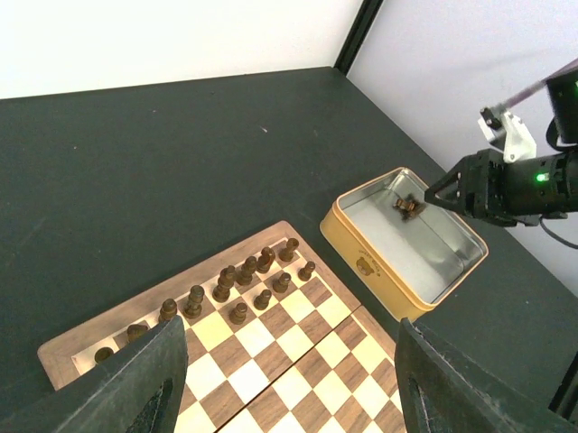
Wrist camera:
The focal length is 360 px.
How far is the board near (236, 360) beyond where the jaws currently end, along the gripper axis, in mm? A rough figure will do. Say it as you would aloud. one hundred seventy millimetres
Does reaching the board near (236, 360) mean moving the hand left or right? left
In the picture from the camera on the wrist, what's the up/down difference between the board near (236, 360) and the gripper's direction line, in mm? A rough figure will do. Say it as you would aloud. down: one hundred ninety-four millimetres
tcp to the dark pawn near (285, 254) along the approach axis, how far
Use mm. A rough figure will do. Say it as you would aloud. two hundred eighty-four millimetres
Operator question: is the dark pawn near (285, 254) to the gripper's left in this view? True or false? true
